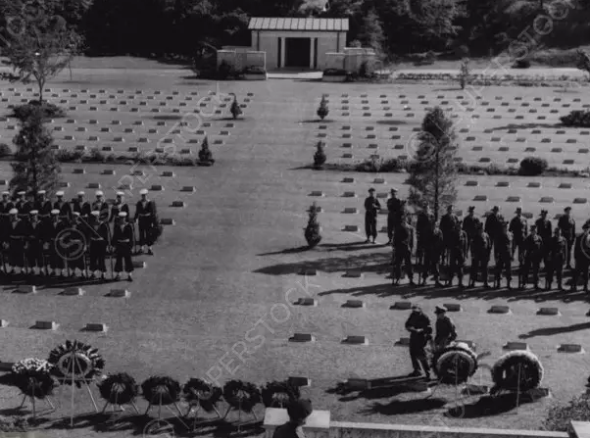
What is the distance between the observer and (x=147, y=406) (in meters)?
15.3

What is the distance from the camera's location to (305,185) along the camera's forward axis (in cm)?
3356

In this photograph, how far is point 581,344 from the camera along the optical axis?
19.7m

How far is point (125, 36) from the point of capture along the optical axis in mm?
74002

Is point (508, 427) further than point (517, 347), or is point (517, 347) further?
point (517, 347)

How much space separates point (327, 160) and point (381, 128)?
7032mm

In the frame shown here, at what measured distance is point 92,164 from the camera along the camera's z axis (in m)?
36.6

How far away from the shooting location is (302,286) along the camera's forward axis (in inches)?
912

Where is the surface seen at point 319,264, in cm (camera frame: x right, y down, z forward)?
(54, 103, 2505)

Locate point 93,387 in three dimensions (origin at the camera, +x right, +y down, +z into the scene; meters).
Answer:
(-2.97, 2.49, 16.06)

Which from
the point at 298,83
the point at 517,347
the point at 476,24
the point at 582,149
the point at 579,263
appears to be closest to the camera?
the point at 517,347

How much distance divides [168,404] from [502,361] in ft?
16.3

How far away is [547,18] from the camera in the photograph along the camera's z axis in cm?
7529

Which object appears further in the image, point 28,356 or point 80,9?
point 80,9

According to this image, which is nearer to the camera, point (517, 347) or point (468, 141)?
point (517, 347)

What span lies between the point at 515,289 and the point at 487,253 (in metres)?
0.97

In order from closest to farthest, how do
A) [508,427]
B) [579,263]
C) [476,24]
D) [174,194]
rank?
[508,427] → [579,263] → [174,194] → [476,24]

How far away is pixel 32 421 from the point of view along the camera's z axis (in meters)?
14.7

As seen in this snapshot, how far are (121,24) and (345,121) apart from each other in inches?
1331

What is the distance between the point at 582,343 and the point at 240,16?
5654cm

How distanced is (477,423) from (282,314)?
644 centimetres

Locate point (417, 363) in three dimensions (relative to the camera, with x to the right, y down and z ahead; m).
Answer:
(1.94, 2.28, 17.52)

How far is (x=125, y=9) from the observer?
7558cm
